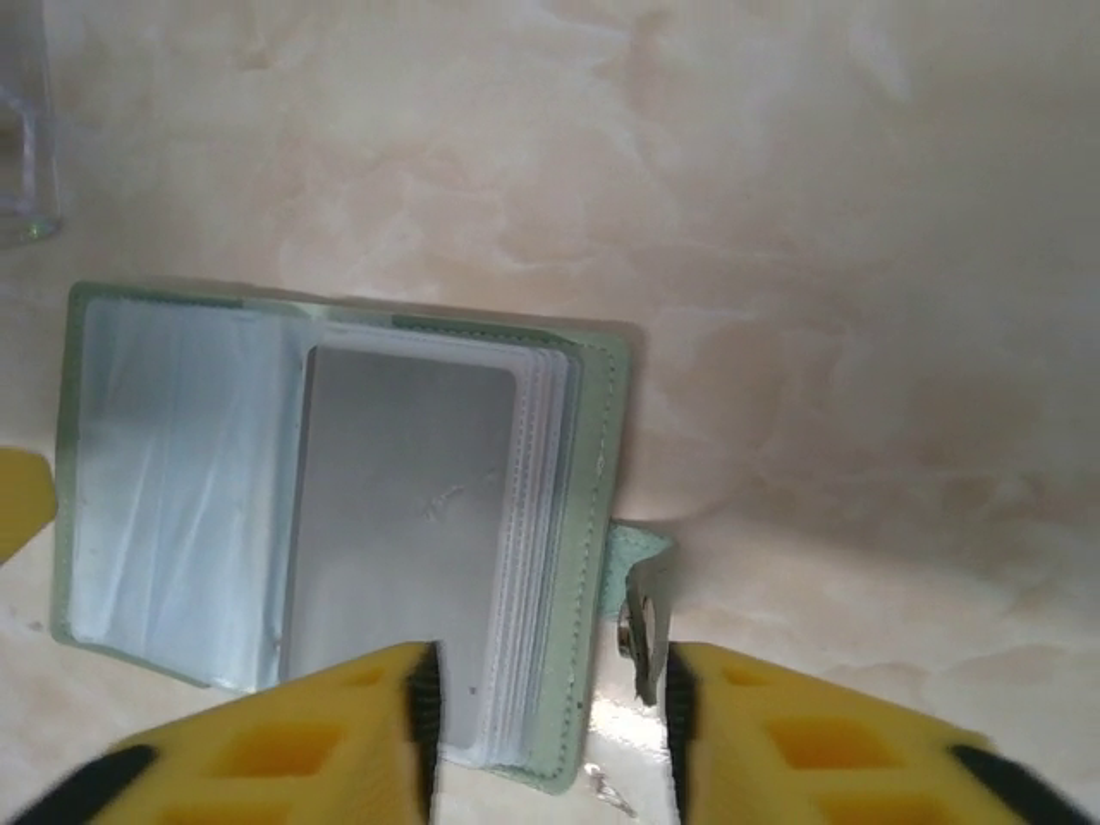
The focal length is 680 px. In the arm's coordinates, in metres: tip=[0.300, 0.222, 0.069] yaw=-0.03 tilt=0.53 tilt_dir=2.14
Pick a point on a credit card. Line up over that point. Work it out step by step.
Credit card: at (403, 516)
Where the gripper would land: (635, 576)
Offset right in the image ≈ -0.054 m
Offset up in the image ≈ 0.011 m
Image right, in the arm's axes = (cos(yaw), sin(yaw)) = (cos(-0.03), sin(-0.03)) = (1.000, -0.030)
Image up, in the arm's axes = (-sin(yaw), cos(yaw)) = (0.030, 1.000)
Move = offset right × image right + offset up × image up = -0.054 × (1.000, -0.030) + 0.011 × (0.030, 1.000) = (-0.054, 0.013) m
Goal = tip + move = (0.300, 0.222) + (-0.054, 0.013) = (0.246, 0.235) m
Distance to move = √((-0.054)² + 0.013²) = 0.056 m
Lined up to begin with (within 0.02 m)? 0.056 ≥ 0.02, so no
